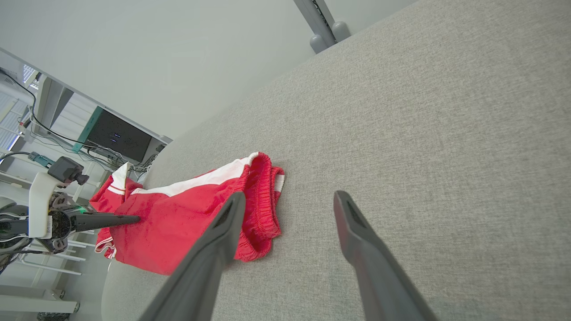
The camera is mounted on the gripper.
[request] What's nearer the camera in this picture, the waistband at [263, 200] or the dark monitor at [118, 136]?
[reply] the waistband
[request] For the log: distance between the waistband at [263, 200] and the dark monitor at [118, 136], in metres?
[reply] around 2.187 m
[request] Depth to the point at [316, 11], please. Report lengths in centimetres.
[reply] around 57.5 cm
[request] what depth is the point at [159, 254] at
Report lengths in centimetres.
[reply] around 31.9 cm
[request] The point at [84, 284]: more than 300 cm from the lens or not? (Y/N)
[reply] N
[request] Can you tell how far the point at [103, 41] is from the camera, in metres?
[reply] around 0.712 m
